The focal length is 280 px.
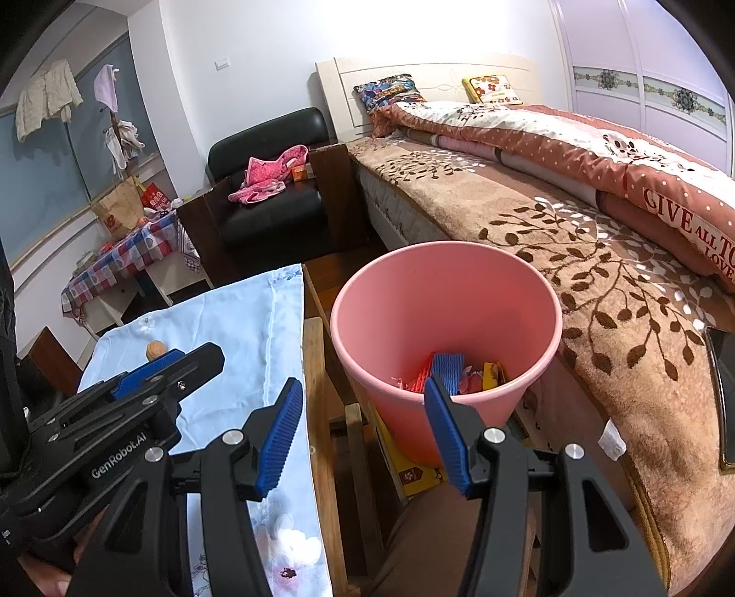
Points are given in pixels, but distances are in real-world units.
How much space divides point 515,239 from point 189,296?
1758 millimetres

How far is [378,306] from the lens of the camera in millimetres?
339

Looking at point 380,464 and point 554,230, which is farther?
point 380,464

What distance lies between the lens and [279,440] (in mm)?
85

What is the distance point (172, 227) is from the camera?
118.4 centimetres

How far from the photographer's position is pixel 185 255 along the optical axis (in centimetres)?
124.9

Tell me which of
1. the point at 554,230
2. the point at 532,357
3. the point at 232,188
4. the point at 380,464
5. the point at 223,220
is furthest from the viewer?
the point at 232,188

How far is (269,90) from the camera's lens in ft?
4.48

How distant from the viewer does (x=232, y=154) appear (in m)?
1.43

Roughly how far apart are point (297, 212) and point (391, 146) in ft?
1.72

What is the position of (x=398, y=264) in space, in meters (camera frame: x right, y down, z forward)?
(0.040, -0.058, 0.338)

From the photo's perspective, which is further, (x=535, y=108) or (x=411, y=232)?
(x=535, y=108)

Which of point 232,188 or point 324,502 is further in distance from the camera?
point 232,188

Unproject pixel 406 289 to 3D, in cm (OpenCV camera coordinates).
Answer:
(5.2, -2.9, 35.5)

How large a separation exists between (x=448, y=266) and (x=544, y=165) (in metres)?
0.34

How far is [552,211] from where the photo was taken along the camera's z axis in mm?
361

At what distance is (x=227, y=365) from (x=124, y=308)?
79.51 inches

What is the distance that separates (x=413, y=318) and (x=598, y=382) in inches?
9.91

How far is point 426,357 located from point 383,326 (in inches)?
4.47

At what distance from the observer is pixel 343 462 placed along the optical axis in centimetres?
55.6

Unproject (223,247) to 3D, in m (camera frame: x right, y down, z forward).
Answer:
(-0.723, -0.327, 1.288)

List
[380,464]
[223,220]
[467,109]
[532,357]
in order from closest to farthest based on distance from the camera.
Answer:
[532,357] → [380,464] → [467,109] → [223,220]

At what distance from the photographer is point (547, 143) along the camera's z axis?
381mm
